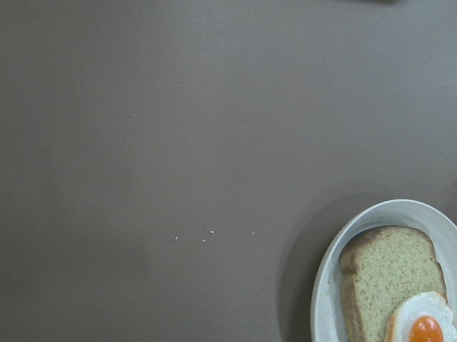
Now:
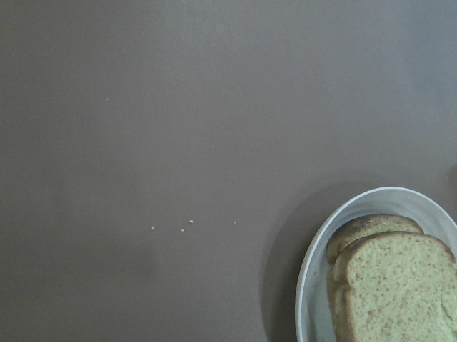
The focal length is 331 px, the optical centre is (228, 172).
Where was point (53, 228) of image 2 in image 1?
[85, 237]
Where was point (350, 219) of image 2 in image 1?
[363, 230]
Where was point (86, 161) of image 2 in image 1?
[116, 174]
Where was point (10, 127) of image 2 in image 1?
[46, 142]
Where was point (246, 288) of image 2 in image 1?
[264, 296]
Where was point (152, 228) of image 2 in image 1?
[176, 238]
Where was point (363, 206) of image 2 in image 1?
[375, 217]
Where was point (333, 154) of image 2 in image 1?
[346, 168]
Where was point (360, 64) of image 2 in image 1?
[371, 80]
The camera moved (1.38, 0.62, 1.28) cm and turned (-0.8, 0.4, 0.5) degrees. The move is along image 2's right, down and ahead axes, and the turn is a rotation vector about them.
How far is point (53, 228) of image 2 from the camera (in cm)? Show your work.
In image 1: (85, 237)
Lens distortion: small
Corrected for the turn = (85, 237) rotated by (0.8, -0.4, -0.5) degrees = (83, 234)
Shift in x = 83 - 53 = 30 px
Pixels from centre = 83 - 228 = -145 px
Depth = (focal length × move right - pixels from centre × move ahead) / shift = (331 × 1.38 - (-145) × 1.28) / 30 = (456.78 - (-185.6)) / 30 = 642.38 / 30 = 21.4 cm
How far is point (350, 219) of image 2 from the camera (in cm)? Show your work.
In image 1: (363, 230)
Lens distortion: small
Corrected for the turn = (363, 230) rotated by (0.8, -0.4, -0.5) degrees = (360, 224)
Shift in x = 360 - 350 = 10 px
Pixels from centre = 360 - 228 = 132 px
Depth = (focal length × move right - pixels from centre × move ahead) / shift = (331 × 1.38 - 132 × 1.28) / 10 = (456.78 - 168.96) / 10 = 287.82 / 10 = 28.8 cm
